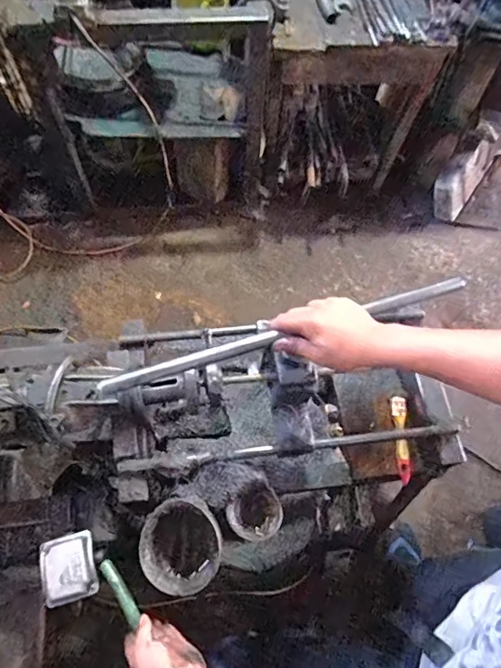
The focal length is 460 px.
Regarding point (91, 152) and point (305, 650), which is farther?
point (91, 152)

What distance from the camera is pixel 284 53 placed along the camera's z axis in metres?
1.275

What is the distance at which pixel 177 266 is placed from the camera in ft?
5.435

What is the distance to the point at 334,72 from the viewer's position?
1383 millimetres

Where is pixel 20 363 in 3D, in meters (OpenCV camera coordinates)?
(-0.422, 0.054, 0.838)

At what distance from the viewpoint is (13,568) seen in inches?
40.50

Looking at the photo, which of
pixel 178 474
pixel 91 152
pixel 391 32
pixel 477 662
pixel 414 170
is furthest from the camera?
pixel 414 170

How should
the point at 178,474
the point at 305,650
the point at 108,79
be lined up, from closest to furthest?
the point at 178,474 < the point at 305,650 < the point at 108,79

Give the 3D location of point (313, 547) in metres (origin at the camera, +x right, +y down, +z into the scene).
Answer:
(0.172, 0.581, 1.223)

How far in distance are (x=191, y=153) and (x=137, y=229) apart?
13.39 inches

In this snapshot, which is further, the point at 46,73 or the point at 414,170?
the point at 414,170

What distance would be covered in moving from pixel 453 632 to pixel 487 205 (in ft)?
5.724

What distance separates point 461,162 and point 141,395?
1.488 metres

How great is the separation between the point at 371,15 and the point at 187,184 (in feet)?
2.449

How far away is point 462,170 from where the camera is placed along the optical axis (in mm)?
1640

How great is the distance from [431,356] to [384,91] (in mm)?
1259

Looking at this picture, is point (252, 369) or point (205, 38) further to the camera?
point (205, 38)

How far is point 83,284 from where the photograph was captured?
1598 millimetres

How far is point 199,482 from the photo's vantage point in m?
0.668

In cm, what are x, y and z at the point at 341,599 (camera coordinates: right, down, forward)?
(23.8, 69.7, 117.4)

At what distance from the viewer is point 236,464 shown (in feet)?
2.223

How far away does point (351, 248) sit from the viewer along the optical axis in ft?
5.625

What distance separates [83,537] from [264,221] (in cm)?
132.5
